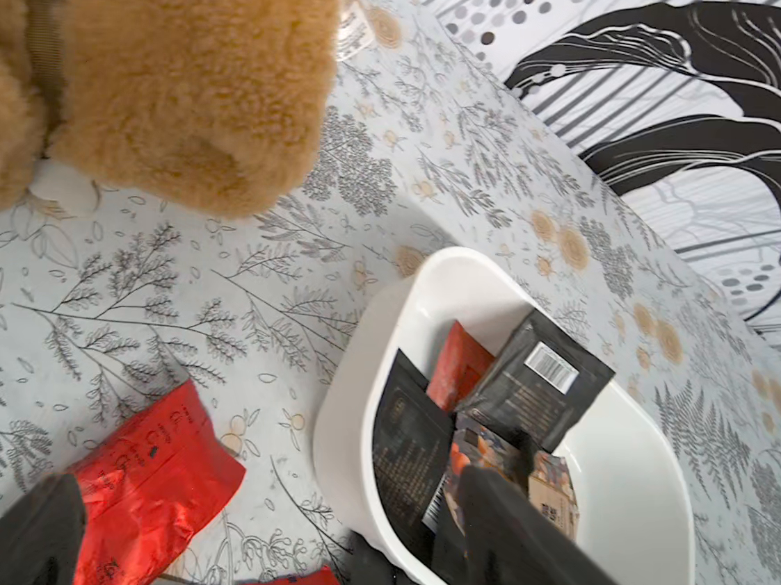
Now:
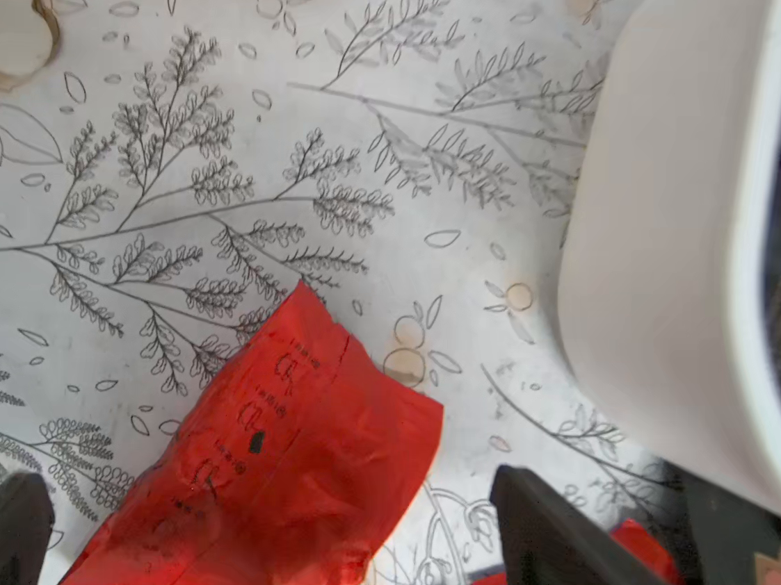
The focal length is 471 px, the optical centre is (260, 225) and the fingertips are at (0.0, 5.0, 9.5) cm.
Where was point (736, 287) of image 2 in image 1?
[363, 437]
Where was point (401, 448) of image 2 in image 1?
[218, 485]
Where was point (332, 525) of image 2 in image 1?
[175, 512]
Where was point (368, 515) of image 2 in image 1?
[194, 513]
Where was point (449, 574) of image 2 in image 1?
[224, 579]
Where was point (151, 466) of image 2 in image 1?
[71, 465]
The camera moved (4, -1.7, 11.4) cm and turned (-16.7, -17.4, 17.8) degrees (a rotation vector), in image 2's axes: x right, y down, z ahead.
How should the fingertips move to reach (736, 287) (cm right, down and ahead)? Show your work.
In image 1: (363, 437)
Lens distortion: small
With the camera's turn undone = (363, 437) rotated by (16.7, 17.4, -17.8) degrees = (558, 240)
Disparity in x = 558 - 736 = -178 px
Pixels from centre = 558 - 260 = 298 px
Depth = (focal length * move right - pixels from centre * move ahead) / disparity = (471 * 4 - 298 * 11.4) / (-178) = (1884 - 3397.2) / (-178) = -1513.2 / (-178) = 8.5 cm
Right of the camera = (x - centre x) * depth / focal length = (736 - 260) * 8.5 / 471 = 8.6 cm
Down from the camera = (y - centre y) * depth / focal length = (287 - 225) * 8.5 / 471 = 1.1 cm
From the fingertips = (right, down, depth) - fingertips = (8.6, 1.1, 8.5) - (0.0, 5.0, 9.5) = (8.6, -3.9, -1.0) cm
Is that point where the fingertips would close? no
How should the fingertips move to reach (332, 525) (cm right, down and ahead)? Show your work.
In image 1: (175, 512)
Lens distortion: small
With the camera's turn undone = (175, 512) rotated by (16.7, 17.4, -17.8) degrees = (382, 342)
Disparity in y = 342 - 525 = -183 px
Pixels from centre = 342 - 225 = 117 px
Depth = (focal length * move down - pixels from centre * move ahead) / disparity = (471 * (-1.7) - 117 * 11.4) / (-183) = (-800.7 - 1333.8) / (-183) = -2134.5 / (-183) = 11.7 cm
Right of the camera ≈ 1.8 cm
Down from the camera ≈ 7.0 cm
From the fingertips = (right, down, depth) - fingertips = (1.8, 7.0, 11.7) - (0.0, 5.0, 9.5) = (1.8, 2.0, 2.2) cm
Is that point where the fingertips would close? no
